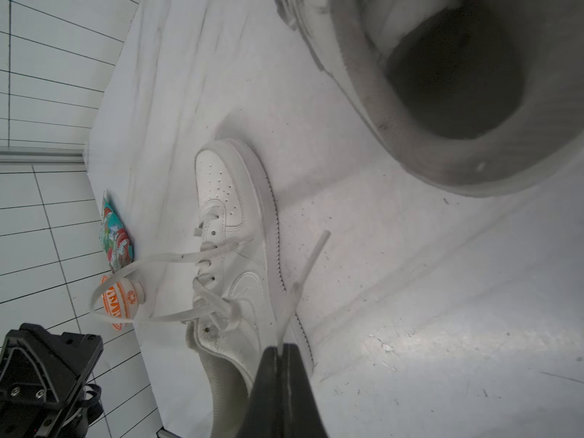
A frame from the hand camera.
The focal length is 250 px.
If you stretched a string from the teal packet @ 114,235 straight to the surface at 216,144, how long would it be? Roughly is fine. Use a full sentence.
The direct distance between the teal packet @ 114,235 and the surface at 216,144 works out to 42 centimetres.

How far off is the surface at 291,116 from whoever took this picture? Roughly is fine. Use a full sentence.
The range from the camera to the surface at 291,116 is 24 centimetres.

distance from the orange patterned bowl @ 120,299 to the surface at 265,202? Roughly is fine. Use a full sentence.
Between the orange patterned bowl @ 120,299 and the surface at 265,202, the distance is 41 centimetres.

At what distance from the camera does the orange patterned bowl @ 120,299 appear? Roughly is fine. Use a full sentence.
The camera depth at the orange patterned bowl @ 120,299 is 47 centimetres.

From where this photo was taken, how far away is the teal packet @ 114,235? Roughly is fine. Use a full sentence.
Measured from the camera, the teal packet @ 114,235 is 52 centimetres away.

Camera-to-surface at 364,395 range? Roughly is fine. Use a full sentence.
Seen from the camera, the surface at 364,395 lies at a depth of 24 centimetres.

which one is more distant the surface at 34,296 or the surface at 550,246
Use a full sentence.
Ranking the surface at 34,296 and the surface at 550,246 by depth, the farther comes out as the surface at 34,296.

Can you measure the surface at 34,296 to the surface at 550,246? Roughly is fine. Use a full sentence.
The real-world distance between the surface at 34,296 and the surface at 550,246 is approximately 84 centimetres.

